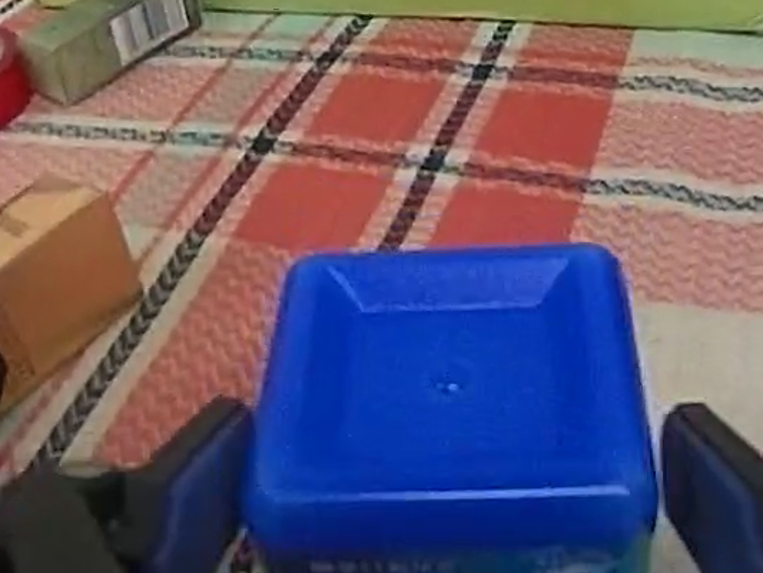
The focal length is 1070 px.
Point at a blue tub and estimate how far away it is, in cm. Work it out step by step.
Position in the image: (453, 453)
Opposite edges: (244, 482), (656, 469)
Size in pixels = sqrt((656 - 244)^2 + (482 - 469)^2) = 412 px
Actual size ≈ 4.6 cm
Distance from the camera = focal length * actual size / size in pixels = 1070 * 4.6 / 412 = 11.9 cm
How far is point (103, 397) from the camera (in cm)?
21.8
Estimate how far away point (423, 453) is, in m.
0.119
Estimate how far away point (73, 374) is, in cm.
22.4
